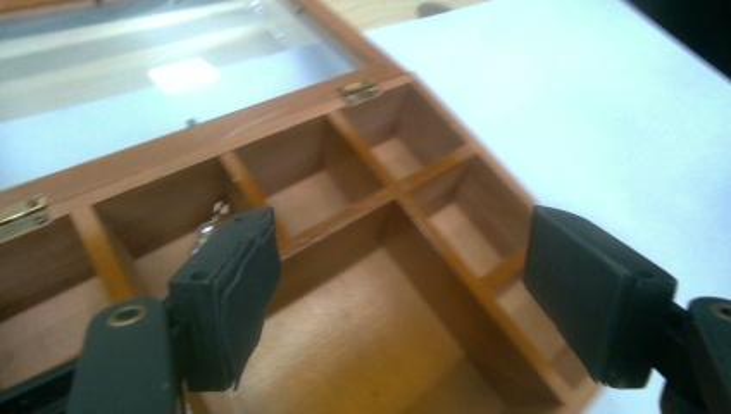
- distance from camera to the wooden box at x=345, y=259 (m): 0.209
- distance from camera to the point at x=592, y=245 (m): 0.076
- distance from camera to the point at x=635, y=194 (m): 0.301
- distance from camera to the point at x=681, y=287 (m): 0.264
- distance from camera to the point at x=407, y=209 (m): 0.187
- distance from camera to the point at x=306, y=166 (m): 0.233
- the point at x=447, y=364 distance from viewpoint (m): 0.201
